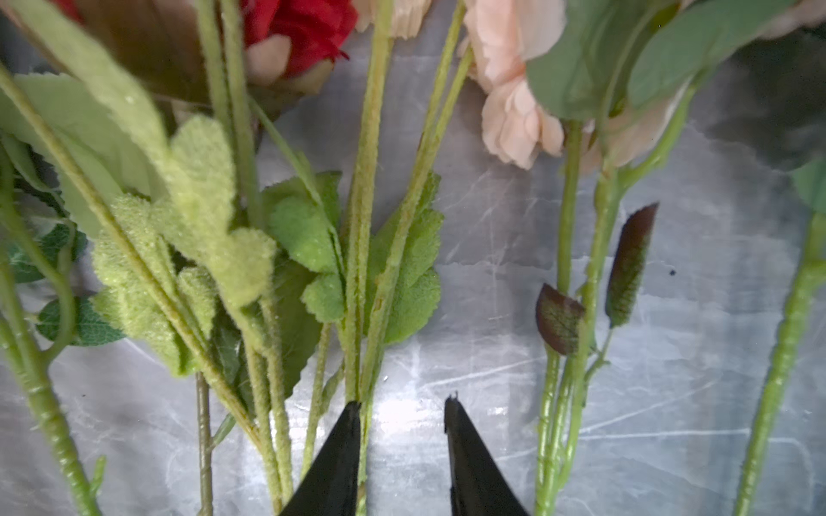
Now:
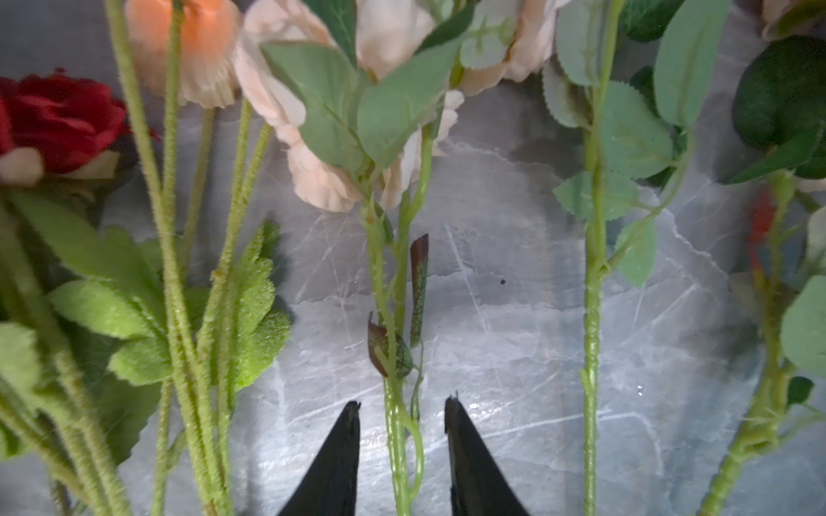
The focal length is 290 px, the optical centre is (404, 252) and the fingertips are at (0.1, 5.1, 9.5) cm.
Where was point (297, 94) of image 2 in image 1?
[565, 14]
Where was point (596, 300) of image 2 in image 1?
[803, 306]
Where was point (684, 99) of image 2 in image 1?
out of view
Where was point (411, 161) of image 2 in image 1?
[671, 111]
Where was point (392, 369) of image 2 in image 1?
[584, 347]
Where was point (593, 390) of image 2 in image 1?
[773, 406]
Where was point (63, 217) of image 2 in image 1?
[274, 130]
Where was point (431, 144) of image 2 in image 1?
[690, 95]
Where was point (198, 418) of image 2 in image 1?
[359, 367]
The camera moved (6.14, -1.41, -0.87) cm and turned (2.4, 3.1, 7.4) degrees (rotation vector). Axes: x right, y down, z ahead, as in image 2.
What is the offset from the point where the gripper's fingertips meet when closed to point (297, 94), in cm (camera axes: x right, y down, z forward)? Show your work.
Same point in image 1: (565, 14)
Lens distortion: small
Corrected for the turn = (565, 14) rotated by (-2.4, -3.1, -7.4) degrees = (511, 23)
Disparity in x = 511 − 297 = 214 px
Pixels from centre = 511 − 404 = 107 px
Depth = (focal length × move right − pixels from centre × move ahead) ÷ disparity = (290 × 6.14 − 107 × (-0.87)) ÷ 214 = (1780.6 − (-93.09)) ÷ 214 = 1873.69 ÷ 214 = 8.8 cm
Right of the camera ≈ -3.2 cm
Down from the camera ≈ -4.4 cm
Offset = (right, down, depth) − fingertips = (-3.2, -4.4, 8.8) − (0.1, 5.1, 9.5) = (-3.3, -9.5, -0.7) cm
Between the fingers? no
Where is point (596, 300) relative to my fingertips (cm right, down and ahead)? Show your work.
Same point in image 1: (803, 306)
Lens distortion: small
Corrected for the turn = (803, 306) rotated by (-2.4, -3.1, -7.4) degrees = (766, 267)
Disparity in x = 766 − 596 = 170 px
Pixels from centre = 766 − 404 = 362 px
Depth = (focal length × move right − pixels from centre × move ahead) ÷ disparity = (290 × 6.14 − 362 × (-0.87)) ÷ 170 = (1780.6 − (-314.94)) ÷ 170 = 2095.54 ÷ 170 = 12.3 cm
Right of the camera ≈ 8.2 cm
Down from the camera ≈ 1.9 cm
Offset = (right, down, depth) − fingertips = (8.2, 1.9, 12.3) − (0.1, 5.1, 9.5) = (8.1, -3.2, 2.8) cm
Between the fingers? no
